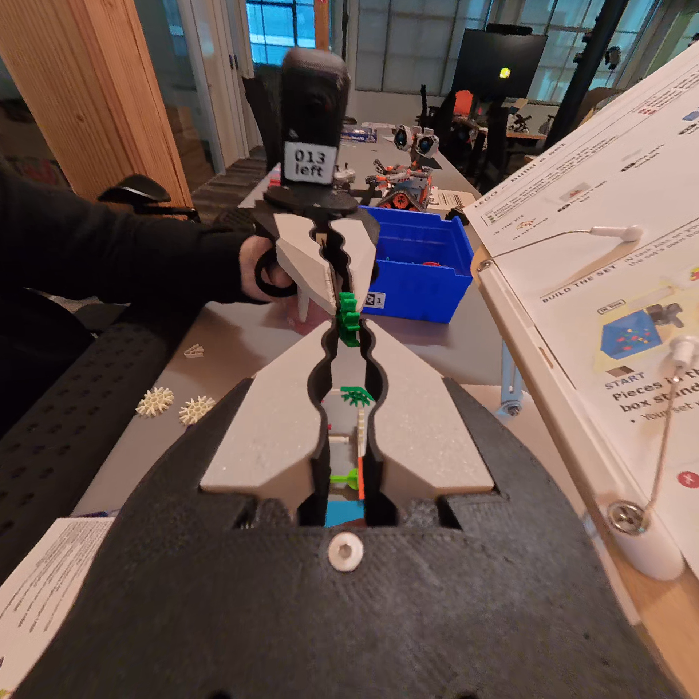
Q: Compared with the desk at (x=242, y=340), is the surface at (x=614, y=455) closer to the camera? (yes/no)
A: yes
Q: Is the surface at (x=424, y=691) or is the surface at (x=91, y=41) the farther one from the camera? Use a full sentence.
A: Measured from the camera, the farther of the surface at (x=424, y=691) and the surface at (x=91, y=41) is the surface at (x=91, y=41).
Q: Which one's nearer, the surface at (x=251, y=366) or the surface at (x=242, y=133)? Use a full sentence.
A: Comparing the surface at (x=251, y=366) with the surface at (x=242, y=133), the nearer to the camera is the surface at (x=251, y=366).
